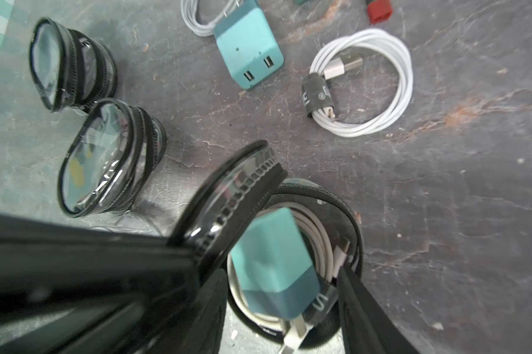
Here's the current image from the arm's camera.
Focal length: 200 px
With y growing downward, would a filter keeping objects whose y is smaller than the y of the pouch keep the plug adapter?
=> Yes.
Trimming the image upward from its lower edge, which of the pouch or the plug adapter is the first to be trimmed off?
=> The pouch.
